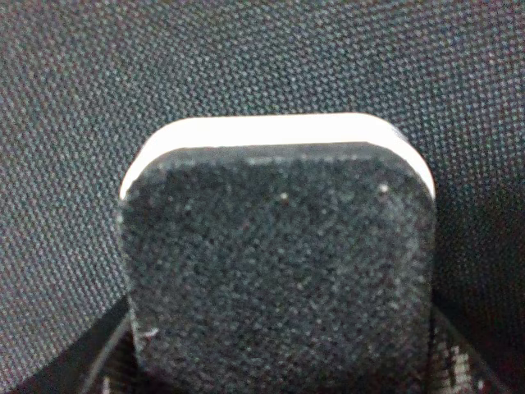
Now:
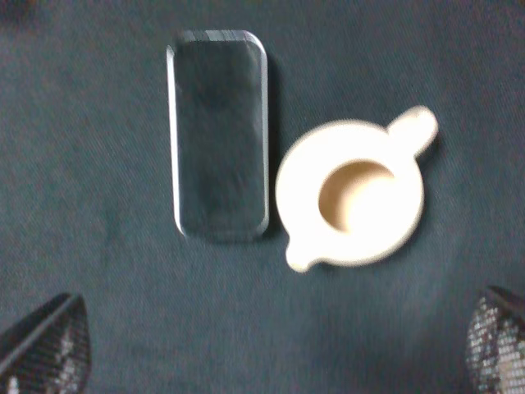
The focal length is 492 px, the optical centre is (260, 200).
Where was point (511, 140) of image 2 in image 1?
out of view
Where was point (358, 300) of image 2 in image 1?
out of view
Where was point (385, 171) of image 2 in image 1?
out of view
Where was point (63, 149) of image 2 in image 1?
out of view
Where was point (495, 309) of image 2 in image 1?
on the gripper
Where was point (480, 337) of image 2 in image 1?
on the gripper
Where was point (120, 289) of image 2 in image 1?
out of view
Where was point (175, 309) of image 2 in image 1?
out of view
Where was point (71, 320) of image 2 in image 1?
on the gripper
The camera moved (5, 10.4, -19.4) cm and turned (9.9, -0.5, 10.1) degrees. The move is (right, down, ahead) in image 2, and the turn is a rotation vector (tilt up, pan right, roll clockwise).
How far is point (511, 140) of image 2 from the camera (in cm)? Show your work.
In image 1: out of view, so can't triangulate
Depth by eye ≈ 33.3 cm
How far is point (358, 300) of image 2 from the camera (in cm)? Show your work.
In image 1: out of view, so can't triangulate
Depth by eye ≈ 34.2 cm
